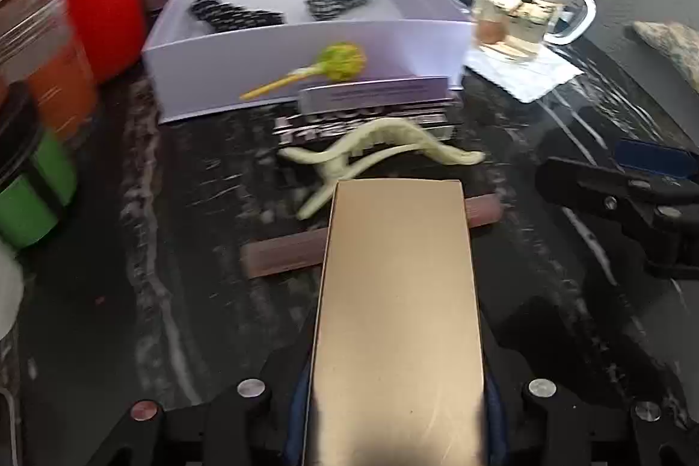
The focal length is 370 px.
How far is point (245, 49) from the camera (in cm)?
19.4
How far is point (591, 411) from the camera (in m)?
0.071
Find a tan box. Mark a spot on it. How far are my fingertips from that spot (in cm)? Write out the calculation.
Where the fingertips would meet: at (391, 317), depth ≈ 13.1 cm
Tan box: at (395, 404), depth ≈ 8.0 cm
Forward = object depth - fingertip depth = 8.0 - 13.1 = -5.1 cm
Right of the fingertips ≈ 0.1 cm
Down from the fingertips ≈ 0.9 cm
Total distance = √(forward² + right² + down²) = √((-5.1)² + 0.1² + 0.9²) = 5.2 cm
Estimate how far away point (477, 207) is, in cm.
19.0
